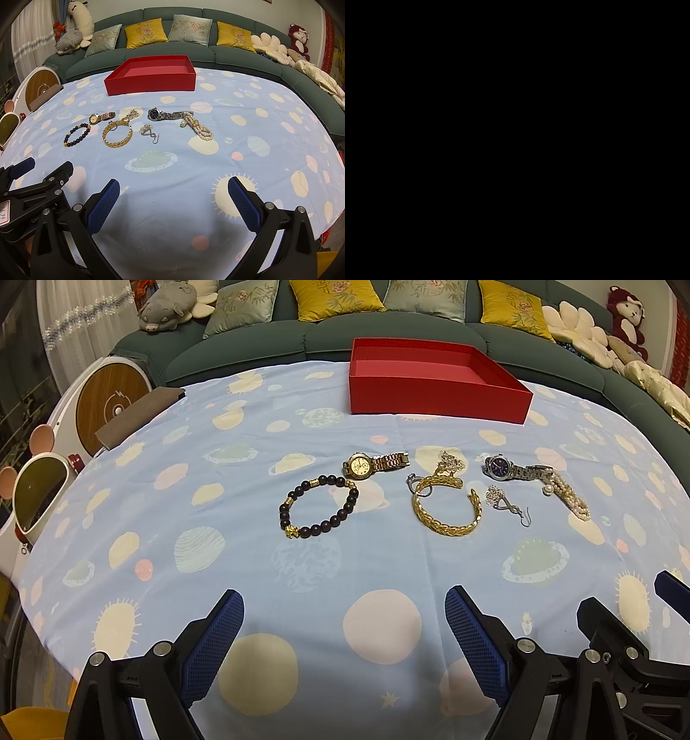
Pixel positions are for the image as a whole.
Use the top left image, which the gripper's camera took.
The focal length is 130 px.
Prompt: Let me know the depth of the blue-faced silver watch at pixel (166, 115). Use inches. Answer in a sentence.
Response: The camera sees the blue-faced silver watch at pixel (166, 115) at a depth of 9.7in.

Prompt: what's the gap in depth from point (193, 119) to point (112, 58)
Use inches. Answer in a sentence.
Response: The depth of point (112, 58) exceeds that of point (193, 119) by 25.7in.

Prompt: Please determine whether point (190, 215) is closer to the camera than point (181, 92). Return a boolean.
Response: True

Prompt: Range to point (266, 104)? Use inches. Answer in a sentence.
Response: The camera's distance to point (266, 104) comes out to 11.6in.

